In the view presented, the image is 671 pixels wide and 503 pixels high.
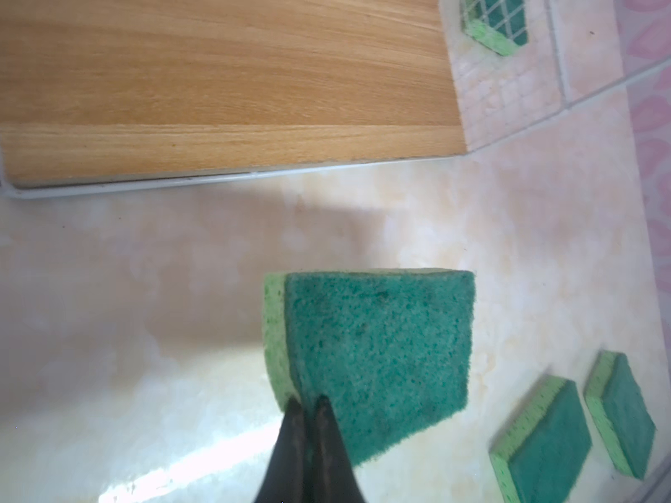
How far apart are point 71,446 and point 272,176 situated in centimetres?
15.3

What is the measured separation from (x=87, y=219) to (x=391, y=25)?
9.00 inches

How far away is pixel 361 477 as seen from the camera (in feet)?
0.61

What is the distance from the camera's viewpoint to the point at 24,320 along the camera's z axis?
0.11m

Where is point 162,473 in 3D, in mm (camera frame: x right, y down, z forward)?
(-83, 100, 128)

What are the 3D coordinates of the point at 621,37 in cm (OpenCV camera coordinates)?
(47.2, -33.4, 51.4)

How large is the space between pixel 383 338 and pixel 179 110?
13.8 centimetres

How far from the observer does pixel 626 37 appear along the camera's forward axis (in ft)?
1.68

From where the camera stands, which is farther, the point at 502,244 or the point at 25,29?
the point at 502,244

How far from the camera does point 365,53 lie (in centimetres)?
19.6

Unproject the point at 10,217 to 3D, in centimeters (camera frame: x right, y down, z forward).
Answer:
(-13.6, -1.3, 10.6)

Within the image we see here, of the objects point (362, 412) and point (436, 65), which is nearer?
point (362, 412)

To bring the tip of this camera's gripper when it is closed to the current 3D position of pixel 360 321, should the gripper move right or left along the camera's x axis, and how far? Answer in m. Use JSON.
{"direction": "right", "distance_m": 0.018}

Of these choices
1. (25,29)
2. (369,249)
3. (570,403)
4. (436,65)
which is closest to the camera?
(25,29)

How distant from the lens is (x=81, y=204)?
0.388 ft

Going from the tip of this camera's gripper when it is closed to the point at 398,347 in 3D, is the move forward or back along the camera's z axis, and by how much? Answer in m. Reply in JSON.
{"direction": "forward", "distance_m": 0.024}

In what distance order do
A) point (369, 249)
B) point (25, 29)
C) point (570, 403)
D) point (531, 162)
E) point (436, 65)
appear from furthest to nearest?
point (531, 162), point (570, 403), point (436, 65), point (369, 249), point (25, 29)

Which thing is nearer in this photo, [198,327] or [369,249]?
[198,327]

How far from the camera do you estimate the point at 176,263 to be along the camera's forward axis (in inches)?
5.40

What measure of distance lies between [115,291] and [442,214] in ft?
0.76

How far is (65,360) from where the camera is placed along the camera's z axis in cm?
11.2

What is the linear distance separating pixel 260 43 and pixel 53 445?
0.21m

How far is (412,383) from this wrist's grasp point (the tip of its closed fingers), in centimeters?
5.1

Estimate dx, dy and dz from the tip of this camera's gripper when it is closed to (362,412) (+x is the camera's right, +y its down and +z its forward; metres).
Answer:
(0.019, 0.006, 0.011)

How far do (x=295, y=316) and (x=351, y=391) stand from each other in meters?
0.04

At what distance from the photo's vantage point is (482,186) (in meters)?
0.28

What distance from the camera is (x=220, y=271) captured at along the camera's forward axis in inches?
5.83
